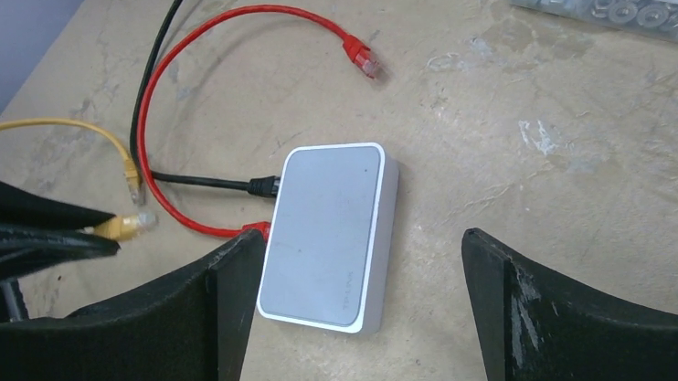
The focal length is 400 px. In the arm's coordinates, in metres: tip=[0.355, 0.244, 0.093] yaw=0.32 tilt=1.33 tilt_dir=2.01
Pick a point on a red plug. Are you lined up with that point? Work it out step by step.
Red plug: pixel (358, 52)
Where the gripper would land, going straight down: (424, 303)
Offset right in the picture ~ -0.023 m
Offset up in the picture ~ 0.163 m
Picture right, in the arm's axes = (cos(yaw), sin(yaw)) = (cos(0.32), sin(0.32)) = (0.949, 0.315)
Picture up, in the arm's axes = (-sin(yaw), cos(yaw)) = (-0.315, 0.949)
Move = offset right * picture right + offset up * picture up = -0.023 * (0.949, 0.315) + 0.163 * (-0.315, 0.949) = (-0.073, 0.147) m
New position = tip + move = (0.355, 0.244) + (-0.073, 0.147) = (0.282, 0.391) m
Distance to move = sqrt((-0.073)**2 + 0.147**2) = 0.164 m
Lined up (within 0.02 m)? 0.164 >= 0.02, so no
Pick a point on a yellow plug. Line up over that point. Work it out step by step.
Yellow plug: pixel (121, 227)
Where the gripper would land, going straight down: (424, 303)
Offset right in the picture ~ -0.151 m
Offset up in the picture ~ 0.041 m
Picture right, in the arm's axes = (cos(yaw), sin(yaw)) = (cos(0.32), sin(0.32)) = (0.949, 0.315)
Picture up, in the arm's axes = (-sin(yaw), cos(yaw)) = (-0.315, 0.949)
Move = offset right * picture right + offset up * picture up = -0.151 * (0.949, 0.315) + 0.041 * (-0.315, 0.949) = (-0.156, -0.009) m
New position = tip + move = (0.355, 0.244) + (-0.156, -0.009) = (0.199, 0.235) m
Distance to move = sqrt((-0.156)**2 + (-0.009)**2) = 0.156 m
Lined up before the move (within 0.02 m)? 0.156 >= 0.02, so no
